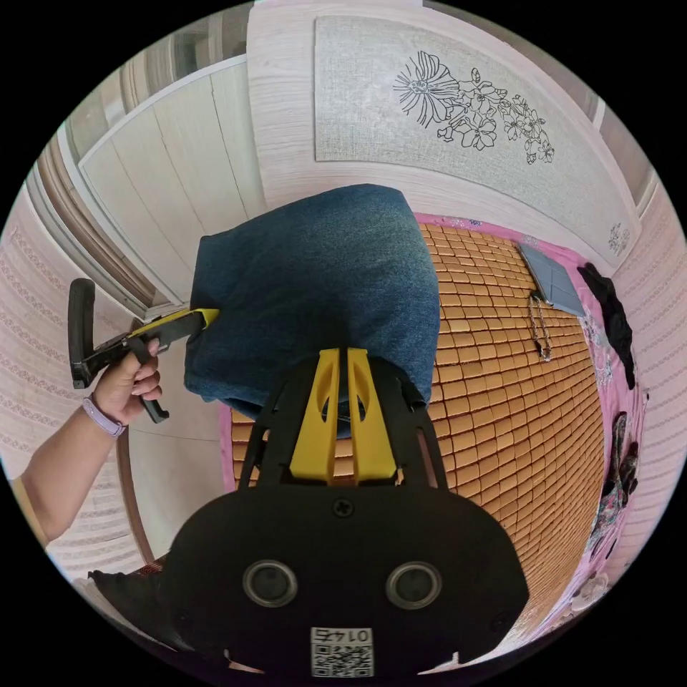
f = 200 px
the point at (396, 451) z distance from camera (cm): 6.3
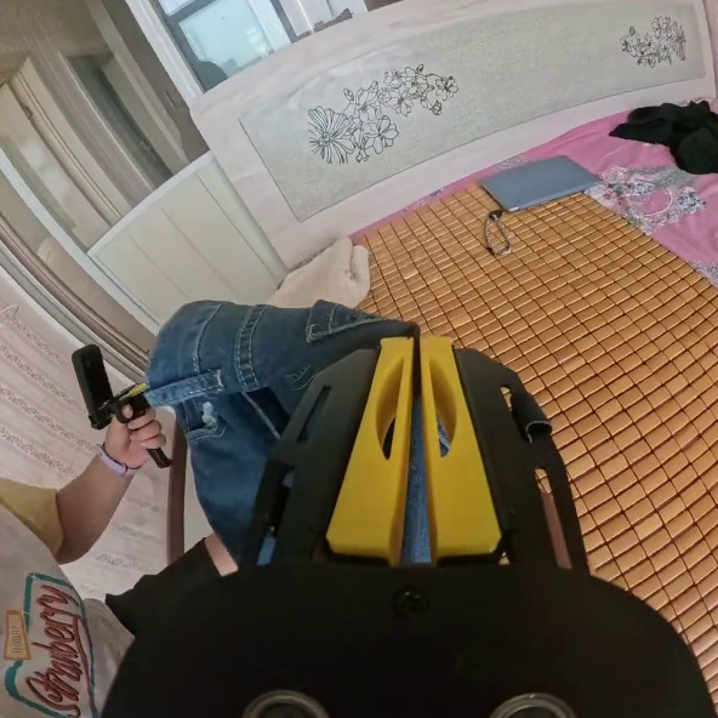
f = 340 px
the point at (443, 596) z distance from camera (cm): 4.6
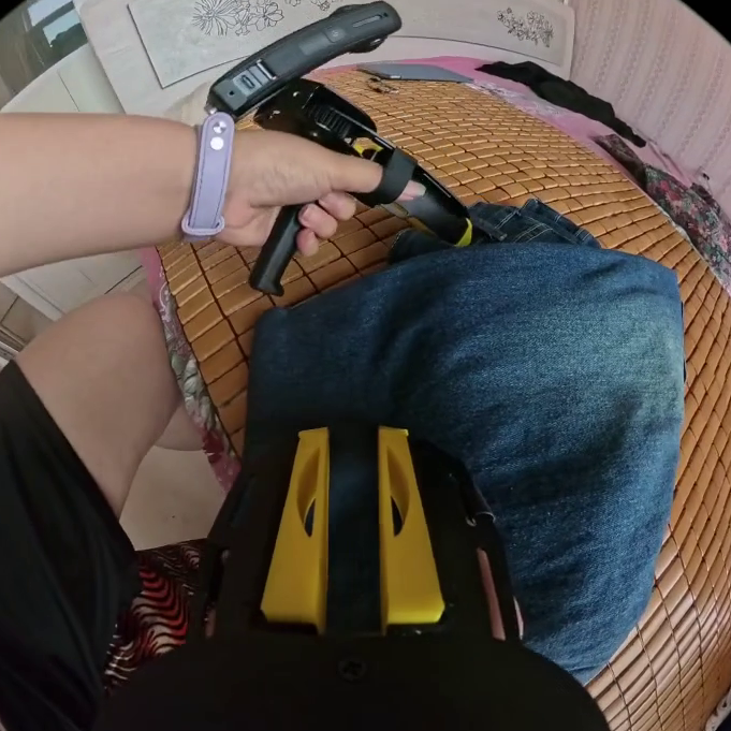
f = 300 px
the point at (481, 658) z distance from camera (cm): 3.4
